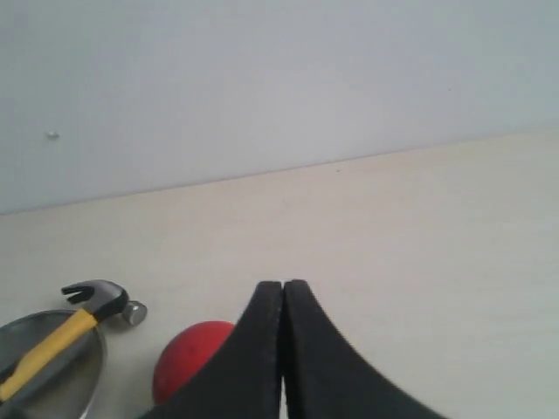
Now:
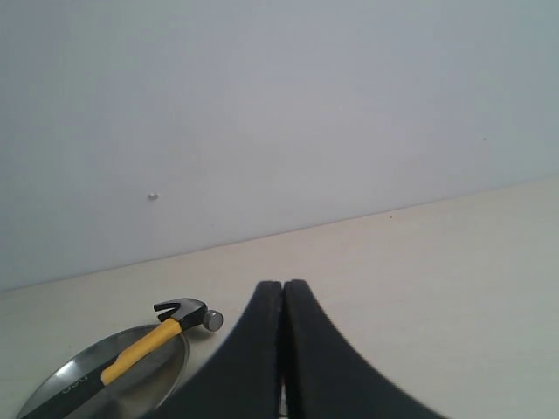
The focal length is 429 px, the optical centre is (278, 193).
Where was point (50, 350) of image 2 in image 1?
out of view
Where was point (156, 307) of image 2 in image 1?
[65, 290]
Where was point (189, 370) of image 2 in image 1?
[109, 374]
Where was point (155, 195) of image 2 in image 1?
[55, 134]
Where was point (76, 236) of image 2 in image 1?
out of view
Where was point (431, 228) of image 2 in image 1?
[384, 192]
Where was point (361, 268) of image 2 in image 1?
[306, 241]
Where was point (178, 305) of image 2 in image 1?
[92, 290]
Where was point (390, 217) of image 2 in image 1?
[339, 171]
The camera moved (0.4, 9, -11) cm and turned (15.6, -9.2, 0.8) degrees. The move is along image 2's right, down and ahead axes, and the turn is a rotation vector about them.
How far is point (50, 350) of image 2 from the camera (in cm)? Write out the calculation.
Same point in image 1: out of view, so can't triangulate
Estimated depth: about 65.1 cm
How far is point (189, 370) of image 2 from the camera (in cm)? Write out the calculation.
Same point in image 1: (109, 374)
Lens distortion: small
With the camera's turn undone = (109, 374) rotated by (-15.6, 9.2, -0.8) degrees = (167, 521)
Disparity in y = 521 - 370 = 151 px
Pixels from centre = 521 - 193 = 328 px
Depth = (focal length * move down - pixels from centre * move ahead) / disparity = (429 * 9 - 328 * (-11)) / 151 = (3861 - (-3608)) / 151 = 7469 / 151 = 49.5 cm
